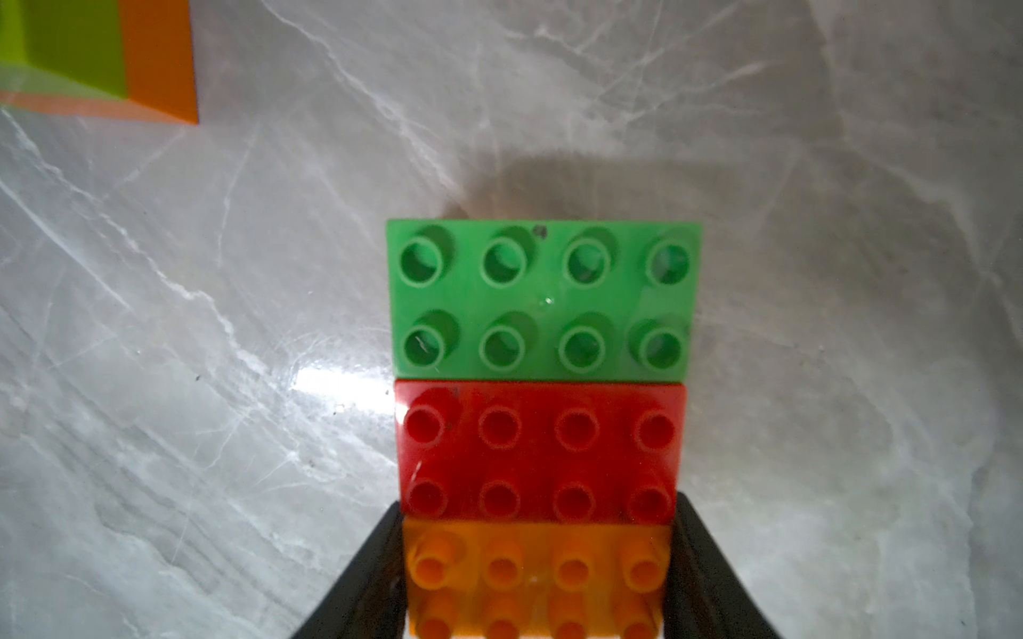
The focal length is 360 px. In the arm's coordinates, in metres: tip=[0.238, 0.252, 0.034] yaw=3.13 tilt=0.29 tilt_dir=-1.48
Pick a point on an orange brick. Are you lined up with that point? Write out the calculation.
Orange brick: at (536, 574)
Where the gripper would land: (511, 522)
Offset right in the image: about 0.006 m
Offset up in the image: about -0.002 m
Image right, in the arm's axes = (cos(yaw), sin(yaw)) = (cos(3.13), sin(3.13)) = (-1.000, 0.012)
Image up, in the arm's axes = (-sin(yaw), cos(yaw)) = (-0.012, -1.000)
Move = offset right * image right + offset up * image up = 0.006 * (-1.000, 0.012) + (-0.002) * (-0.012, -1.000) = (-0.006, 0.002) m
Target = tip + move = (0.238, 0.252) + (-0.006, 0.002) = (0.232, 0.254) m
Distance to move = sqrt((-0.006)^2 + 0.002^2) = 0.006 m
Lined up (within 0.02 m)? 0.006 < 0.02, so yes
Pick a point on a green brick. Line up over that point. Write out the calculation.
Green brick: at (546, 302)
Where the gripper would land: (511, 522)
Offset right in the image: about 0.007 m
Offset up in the image: about 0.056 m
Image right, in the arm's axes = (cos(yaw), sin(yaw)) = (cos(3.13), sin(3.13)) = (-1.000, 0.012)
Image up, in the arm's axes = (-sin(yaw), cos(yaw)) = (-0.012, -1.000)
Move = offset right * image right + offset up * image up = 0.007 * (-1.000, 0.012) + 0.056 * (-0.012, -1.000) = (-0.008, -0.056) m
Target = tip + move = (0.238, 0.252) + (-0.008, -0.056) = (0.230, 0.196) m
Distance to move = sqrt((-0.008)^2 + (-0.056)^2) = 0.057 m
Lined up to begin with (within 0.02 m)? 0.057 >= 0.02, so no
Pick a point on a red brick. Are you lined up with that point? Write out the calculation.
Red brick: at (540, 453)
Where the gripper would land: (511, 522)
Offset right in the image: about 0.007 m
Offset up in the image: about 0.026 m
Image right, in the arm's axes = (cos(yaw), sin(yaw)) = (cos(3.13), sin(3.13)) = (-1.000, 0.012)
Image up, in the arm's axes = (-sin(yaw), cos(yaw)) = (-0.012, -1.000)
Move = offset right * image right + offset up * image up = 0.007 * (-1.000, 0.012) + 0.026 * (-0.012, -1.000) = (-0.007, -0.026) m
Target = tip + move = (0.238, 0.252) + (-0.007, -0.026) = (0.231, 0.226) m
Distance to move = sqrt((-0.007)^2 + (-0.026)^2) = 0.027 m
Lined up (within 0.02 m)? 0.027 >= 0.02, so no
